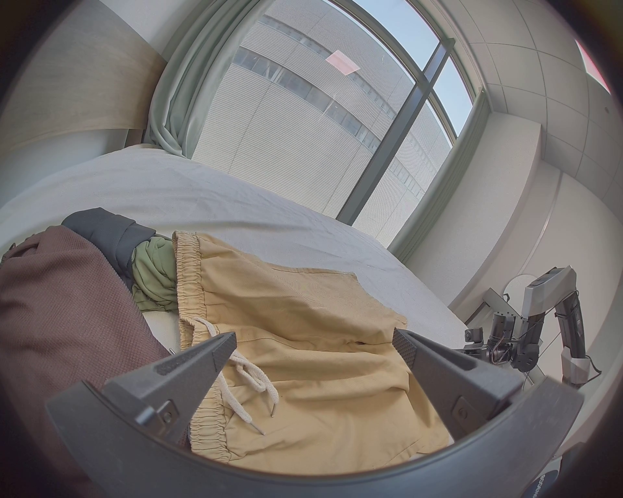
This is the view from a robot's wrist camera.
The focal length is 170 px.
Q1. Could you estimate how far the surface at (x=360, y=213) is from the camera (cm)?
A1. 149.6 centimeters.

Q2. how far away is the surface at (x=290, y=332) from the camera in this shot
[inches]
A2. 7.7 inches.

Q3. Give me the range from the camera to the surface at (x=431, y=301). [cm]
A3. 77.1 centimeters.

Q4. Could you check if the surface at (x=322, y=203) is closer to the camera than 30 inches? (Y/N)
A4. N.

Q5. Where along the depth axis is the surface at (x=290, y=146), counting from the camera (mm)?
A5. 1064 millimeters.

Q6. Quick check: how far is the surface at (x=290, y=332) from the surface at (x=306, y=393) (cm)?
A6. 7.6 centimeters.

